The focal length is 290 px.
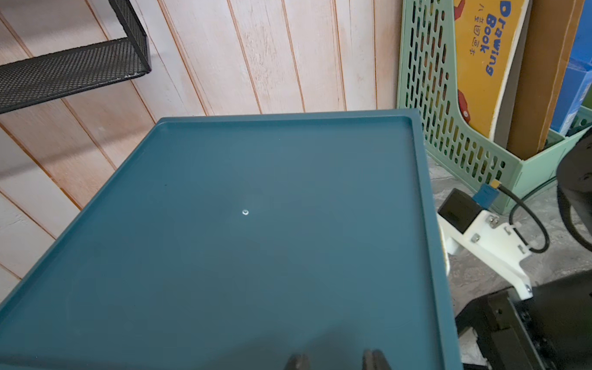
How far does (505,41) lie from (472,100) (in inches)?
3.26

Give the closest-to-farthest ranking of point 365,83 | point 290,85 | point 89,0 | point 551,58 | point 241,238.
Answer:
1. point 241,238
2. point 551,58
3. point 89,0
4. point 290,85
5. point 365,83

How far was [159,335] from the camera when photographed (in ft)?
0.41

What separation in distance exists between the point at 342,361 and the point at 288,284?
0.125ft

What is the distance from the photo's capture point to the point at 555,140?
1.116 feet

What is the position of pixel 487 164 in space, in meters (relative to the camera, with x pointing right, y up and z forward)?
(0.263, 0.027, 0.368)

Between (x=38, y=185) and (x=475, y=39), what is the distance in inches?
22.17

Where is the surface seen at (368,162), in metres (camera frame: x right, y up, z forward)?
(0.045, 0.012, 0.172)

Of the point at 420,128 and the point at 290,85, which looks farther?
the point at 290,85

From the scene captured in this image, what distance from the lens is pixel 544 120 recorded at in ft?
0.98

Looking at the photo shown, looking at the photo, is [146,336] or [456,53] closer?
[146,336]

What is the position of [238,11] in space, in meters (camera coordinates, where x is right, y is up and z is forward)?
(-0.069, 0.203, 0.386)

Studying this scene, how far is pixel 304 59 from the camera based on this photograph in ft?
1.46

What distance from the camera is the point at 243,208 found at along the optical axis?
0.554 ft

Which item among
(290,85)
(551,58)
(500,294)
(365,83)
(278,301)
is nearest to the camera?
(278,301)

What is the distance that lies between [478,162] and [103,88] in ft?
1.60

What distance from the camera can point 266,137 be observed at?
0.21 m

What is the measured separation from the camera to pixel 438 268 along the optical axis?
113mm

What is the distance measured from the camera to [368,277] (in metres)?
0.12

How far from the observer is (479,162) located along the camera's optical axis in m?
0.38

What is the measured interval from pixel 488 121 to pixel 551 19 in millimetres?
119

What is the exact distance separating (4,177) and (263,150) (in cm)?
37.7

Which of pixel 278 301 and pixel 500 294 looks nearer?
pixel 278 301
